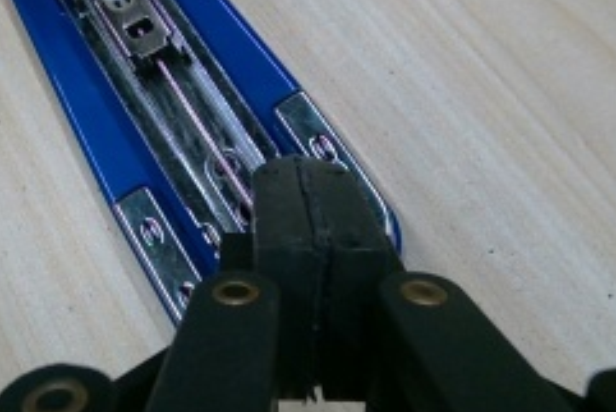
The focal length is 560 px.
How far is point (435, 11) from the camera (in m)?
0.156
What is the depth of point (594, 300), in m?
0.129
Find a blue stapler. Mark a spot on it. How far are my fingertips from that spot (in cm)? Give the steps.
Where the fingertips would meet: at (293, 203), depth ≈ 11.2 cm
Blue stapler: at (187, 108), depth ≈ 13.7 cm
Ahead = object depth - fingertip depth = 13.7 - 11.2 = 2.5 cm
Right of the fingertips ≈ -2.4 cm
Down from the fingertips ≈ -2.2 cm
Straight-line distance = √(ahead² + right² + down²) = √(2.5² + (-2.4)² + (-2.2)²) = 4.1 cm
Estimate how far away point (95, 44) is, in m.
0.144
